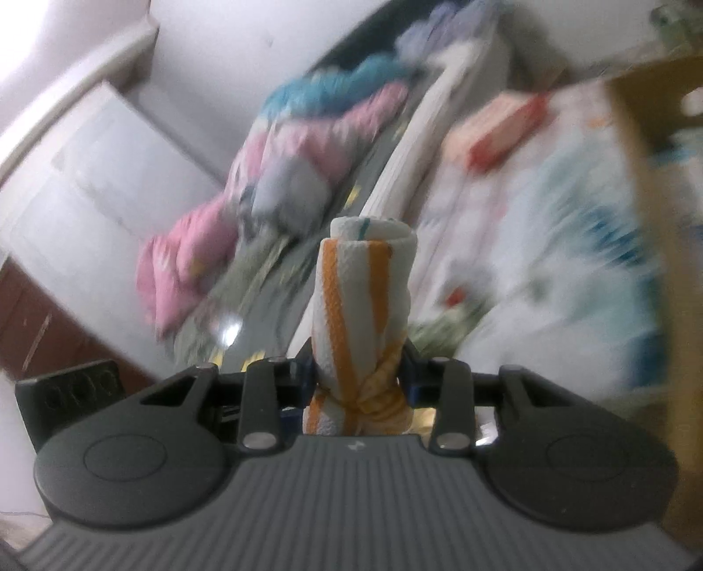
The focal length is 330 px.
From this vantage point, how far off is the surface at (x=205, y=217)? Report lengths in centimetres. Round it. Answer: Around 113cm.
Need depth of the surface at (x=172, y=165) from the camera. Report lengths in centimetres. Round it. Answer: Close to 265cm.
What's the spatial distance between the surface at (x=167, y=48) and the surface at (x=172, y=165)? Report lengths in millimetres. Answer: Somewhere around 1355mm.
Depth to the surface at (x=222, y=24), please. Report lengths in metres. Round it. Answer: Looks like 2.03m.
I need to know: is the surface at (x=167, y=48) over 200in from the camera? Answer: No
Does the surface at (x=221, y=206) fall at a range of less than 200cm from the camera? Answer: Yes
